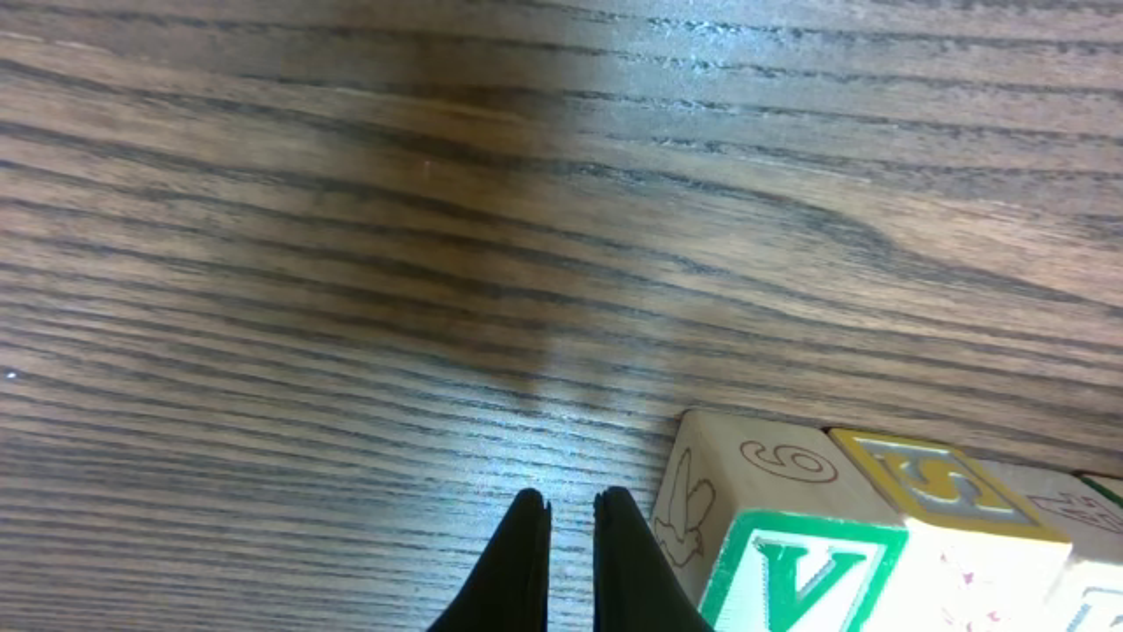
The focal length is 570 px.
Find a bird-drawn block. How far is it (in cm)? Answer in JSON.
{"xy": [781, 536], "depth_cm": 8.5}
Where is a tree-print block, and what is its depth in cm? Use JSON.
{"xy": [1078, 509], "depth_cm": 10.9}
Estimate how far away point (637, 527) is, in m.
0.078
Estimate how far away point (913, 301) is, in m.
0.107
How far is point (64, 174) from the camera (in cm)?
9.2
